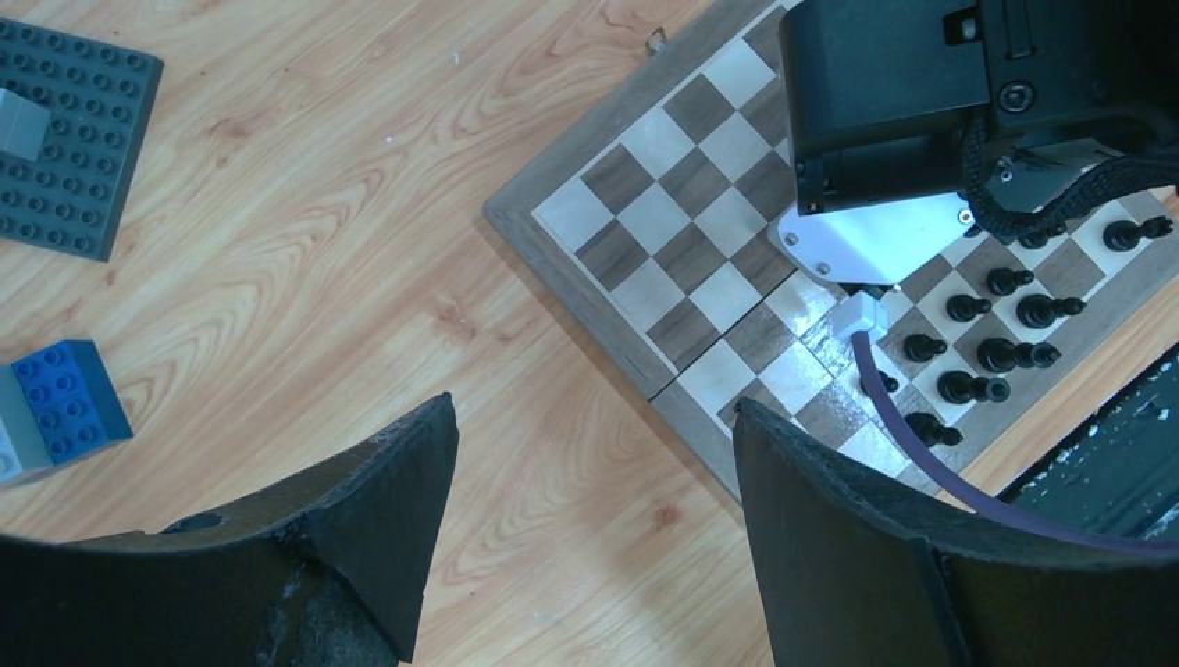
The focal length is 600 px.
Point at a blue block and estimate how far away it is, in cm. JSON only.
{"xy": [63, 378], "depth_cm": 33.7}
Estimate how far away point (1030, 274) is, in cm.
31.0
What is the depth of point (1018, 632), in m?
0.05
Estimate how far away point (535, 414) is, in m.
0.35
